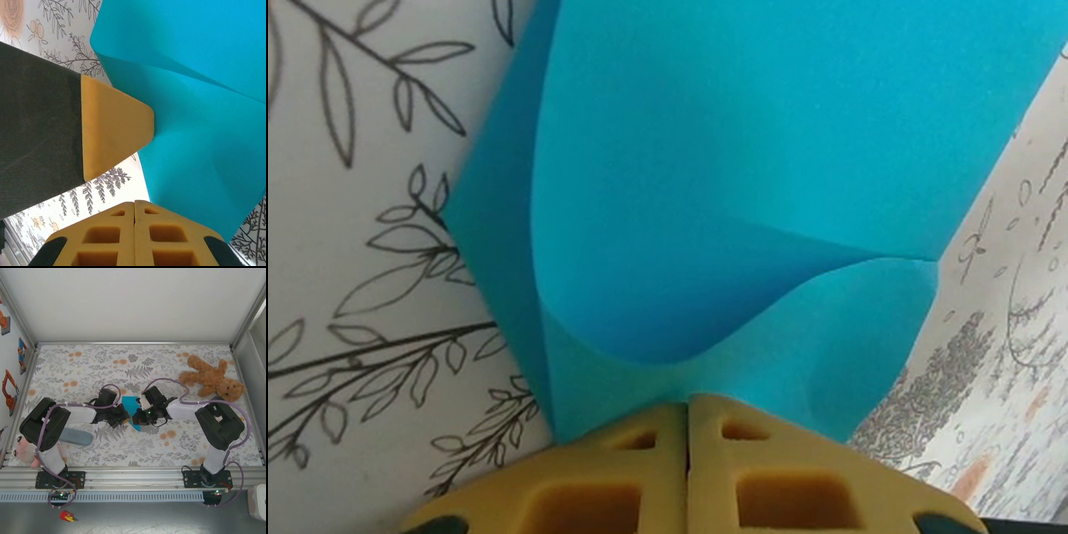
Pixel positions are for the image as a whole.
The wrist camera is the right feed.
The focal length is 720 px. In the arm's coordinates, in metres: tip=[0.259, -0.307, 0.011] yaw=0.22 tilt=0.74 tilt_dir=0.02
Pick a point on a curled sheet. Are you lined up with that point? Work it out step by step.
Curled sheet: at (827, 3)
Going straight down, the gripper lands at: (676, 424)
Error right in the picture ~ 0.021 m
Error up in the picture ~ 0.053 m
Picture right, in the arm's axes = (cos(yaw), sin(yaw)) = (cos(0.22), sin(0.22)) = (0.976, 0.218)
Picture up, in the arm's axes = (-sin(yaw), cos(yaw)) = (-0.218, 0.976)
Move = error right * picture right + error up * picture up = 0.021 * (0.976, 0.218) + 0.053 * (-0.218, 0.976) = (0.009, 0.056) m
New position = tip + move = (0.259, -0.307) + (0.009, 0.056) = (0.268, -0.251) m
Distance to move = sqrt(0.009**2 + 0.056**2) = 0.057 m
Lined up (within 0.02 m)? 0.057 >= 0.02, so no
